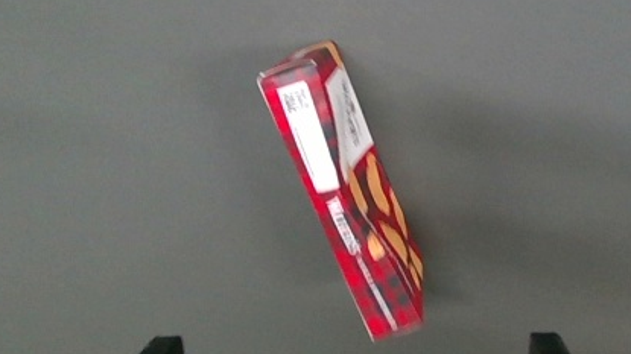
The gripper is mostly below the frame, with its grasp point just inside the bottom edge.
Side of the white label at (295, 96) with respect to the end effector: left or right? Confirmed: left.
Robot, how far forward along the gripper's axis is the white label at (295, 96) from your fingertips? Still 230 mm.
